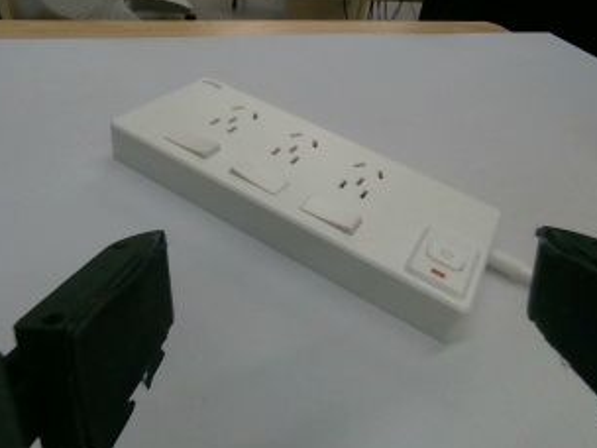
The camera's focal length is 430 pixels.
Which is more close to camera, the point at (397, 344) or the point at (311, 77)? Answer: The point at (397, 344).
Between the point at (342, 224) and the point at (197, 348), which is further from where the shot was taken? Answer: The point at (342, 224).
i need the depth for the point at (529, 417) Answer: 17.7 cm.
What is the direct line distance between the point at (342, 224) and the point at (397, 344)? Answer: 6.1 cm.
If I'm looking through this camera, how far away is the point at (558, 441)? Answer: 17.1 cm.
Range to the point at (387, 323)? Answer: 20.1 cm.
